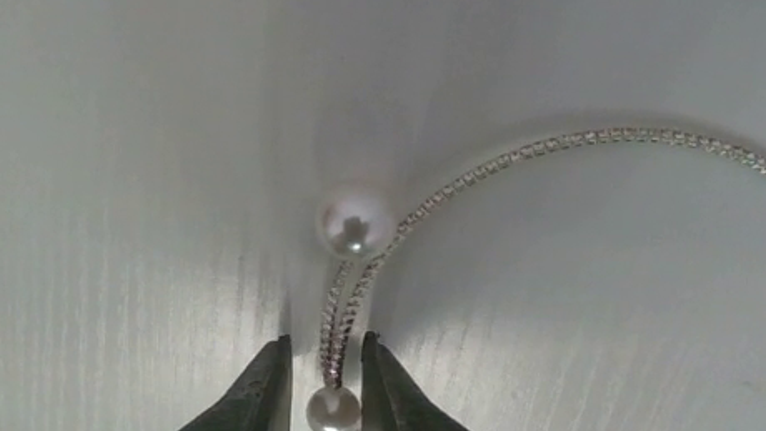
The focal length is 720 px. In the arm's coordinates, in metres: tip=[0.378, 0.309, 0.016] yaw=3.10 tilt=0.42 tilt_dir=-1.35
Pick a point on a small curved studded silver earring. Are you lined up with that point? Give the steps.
Small curved studded silver earring: at (363, 232)
Where the gripper would land: (327, 343)
Offset right in the image ≈ 0.007 m
Offset up in the image ≈ 0.026 m
Image right, in the arm's axes = (cos(yaw), sin(yaw)) = (cos(3.10), sin(3.10)) = (-0.999, 0.042)
Image up, in the arm's axes = (-sin(yaw), cos(yaw)) = (-0.042, -0.999)
Move = offset right × image right + offset up × image up = 0.007 × (-0.999, 0.042) + 0.026 × (-0.042, -0.999) = (-0.008, -0.026) m
Target = tip + move = (0.378, 0.309) + (-0.008, -0.026) = (0.370, 0.283) m
Length of the move = √((-0.008)² + (-0.026)²) = 0.027 m
Lined up (within 0.02 m)? 0.027 ≥ 0.02, so no
